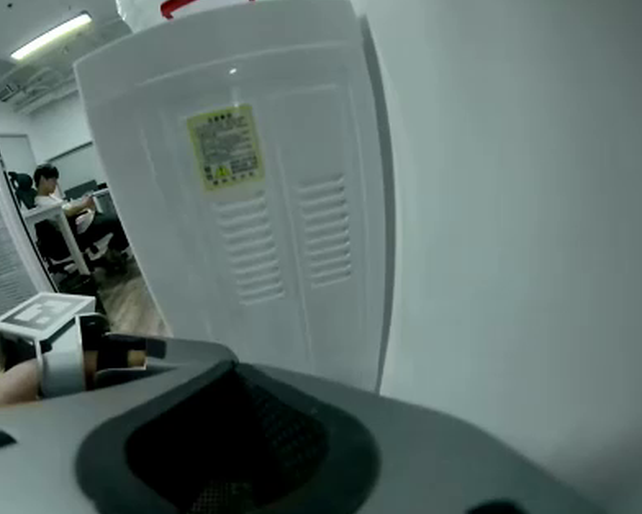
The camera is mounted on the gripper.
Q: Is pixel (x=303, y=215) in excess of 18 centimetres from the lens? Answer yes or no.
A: yes
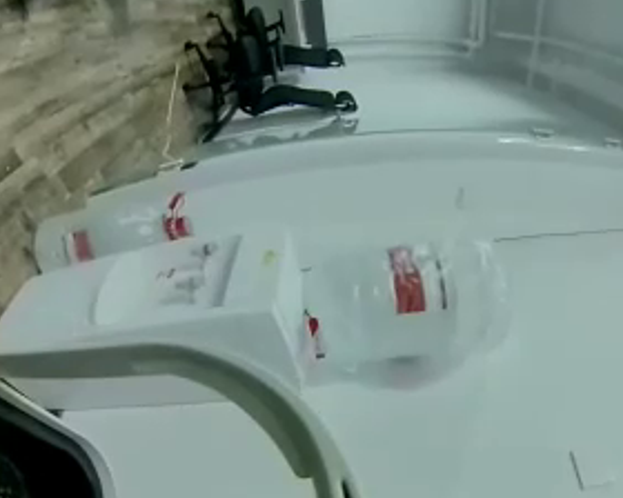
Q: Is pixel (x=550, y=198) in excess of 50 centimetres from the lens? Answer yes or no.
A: yes
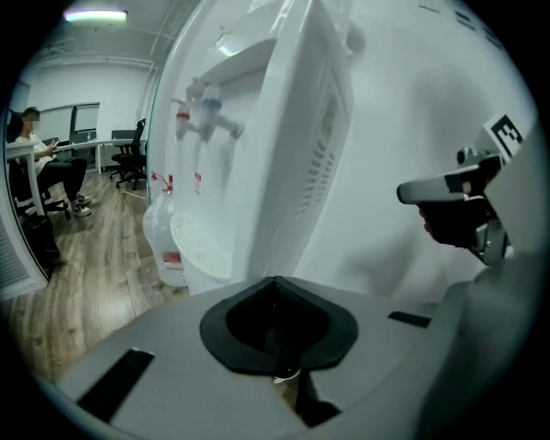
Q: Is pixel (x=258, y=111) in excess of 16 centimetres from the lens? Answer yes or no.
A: no
